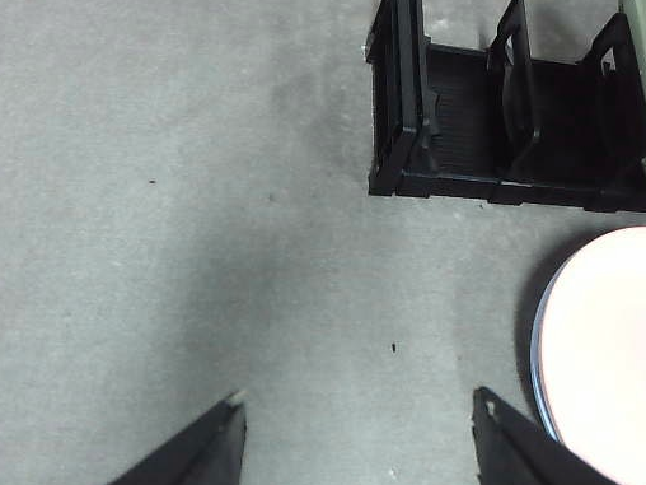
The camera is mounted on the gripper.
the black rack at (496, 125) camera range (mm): 411
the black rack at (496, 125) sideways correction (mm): right by 96
